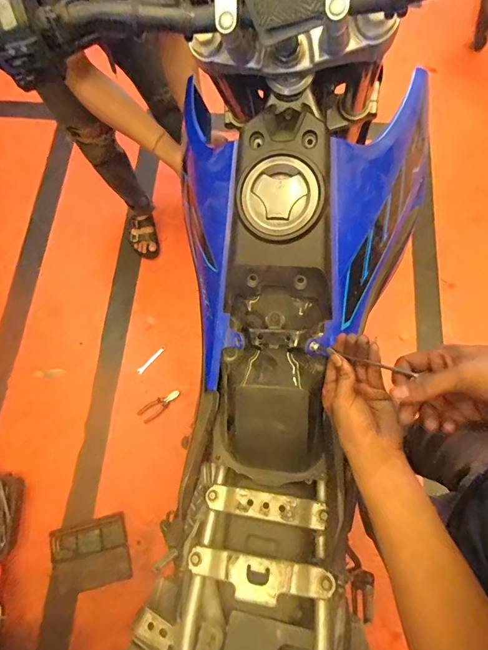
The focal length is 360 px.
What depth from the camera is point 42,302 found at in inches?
59.35

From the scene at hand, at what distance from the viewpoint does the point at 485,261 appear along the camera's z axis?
5.076ft

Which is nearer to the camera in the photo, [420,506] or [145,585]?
[420,506]

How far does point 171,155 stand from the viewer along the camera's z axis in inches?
30.68

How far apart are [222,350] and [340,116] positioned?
16.82 inches

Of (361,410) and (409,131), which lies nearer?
(361,410)

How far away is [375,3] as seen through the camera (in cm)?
31.8

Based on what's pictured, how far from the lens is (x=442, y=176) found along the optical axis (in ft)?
5.255

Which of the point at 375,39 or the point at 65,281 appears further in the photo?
the point at 65,281

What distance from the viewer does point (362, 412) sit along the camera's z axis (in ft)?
1.304

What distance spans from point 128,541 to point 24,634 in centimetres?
37.9

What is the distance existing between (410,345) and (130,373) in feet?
3.522

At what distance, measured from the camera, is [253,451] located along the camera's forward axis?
52.5 cm

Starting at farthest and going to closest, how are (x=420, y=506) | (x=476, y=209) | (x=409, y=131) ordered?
(x=476, y=209) > (x=409, y=131) > (x=420, y=506)

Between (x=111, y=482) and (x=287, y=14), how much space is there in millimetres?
1347

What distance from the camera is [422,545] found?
1.090 feet

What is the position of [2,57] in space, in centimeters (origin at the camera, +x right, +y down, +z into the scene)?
(-23.2, -25.7, 34.1)

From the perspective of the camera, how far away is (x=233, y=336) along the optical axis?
19.15 inches

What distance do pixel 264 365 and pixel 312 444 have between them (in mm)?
127

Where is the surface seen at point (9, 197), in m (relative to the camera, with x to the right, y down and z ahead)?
(-1.082, -0.589, 1.639)

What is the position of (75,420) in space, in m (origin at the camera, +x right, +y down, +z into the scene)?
(-0.629, 0.358, 1.327)

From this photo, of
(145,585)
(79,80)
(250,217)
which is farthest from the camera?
(145,585)

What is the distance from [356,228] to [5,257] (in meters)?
1.642
